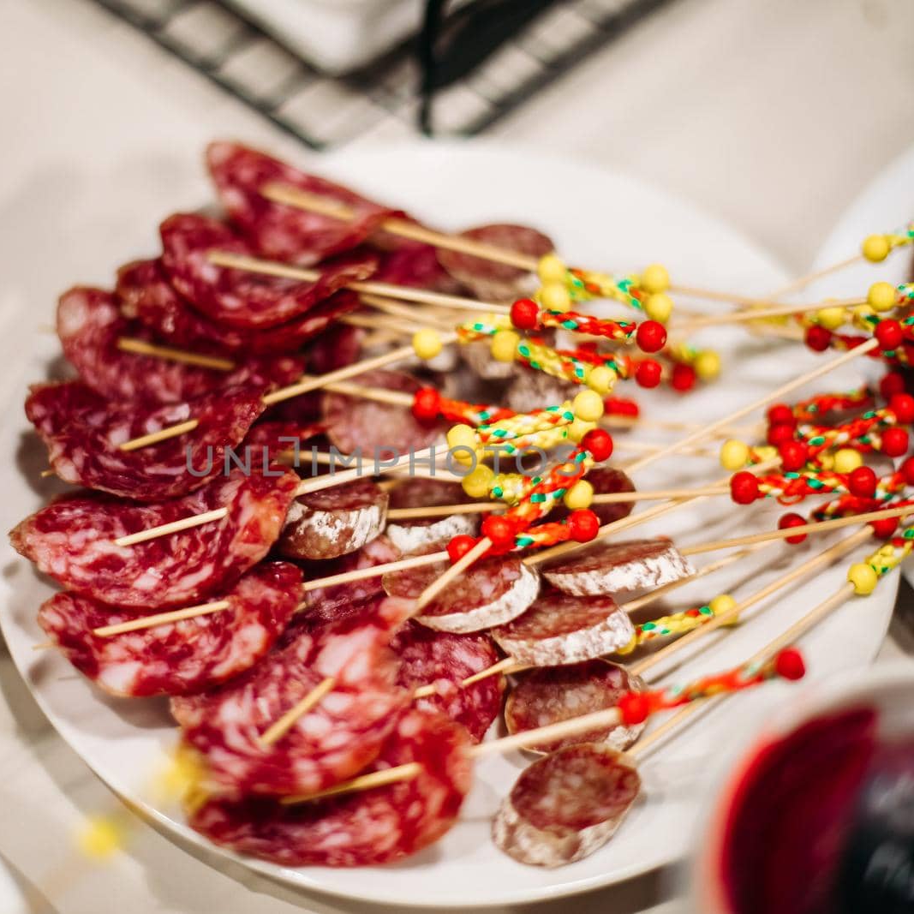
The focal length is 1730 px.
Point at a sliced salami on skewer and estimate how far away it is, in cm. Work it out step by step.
Pixel: (357, 811)
Endpoints: (209, 839), (469, 767)
Size in the image = √((469 - 209)² + (839 - 767)²) = 270 px
Actual size ≈ 5.8 cm
Distance = focal length × actual size / size in the image = 1730 × 5.8 / 270 = 37.2 cm
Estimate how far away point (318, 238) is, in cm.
46.0
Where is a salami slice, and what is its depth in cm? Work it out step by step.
Pixel: (160, 558)
Endpoints: (26, 558), (283, 522)
Size in the image = √((283 - 26)² + (558 - 522)²) = 260 px
Actual size ≈ 6.0 cm
Distance = focal length × actual size / size in the image = 1730 × 6.0 / 260 = 39.9 cm
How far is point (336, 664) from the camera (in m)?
0.386
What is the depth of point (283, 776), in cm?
36.7
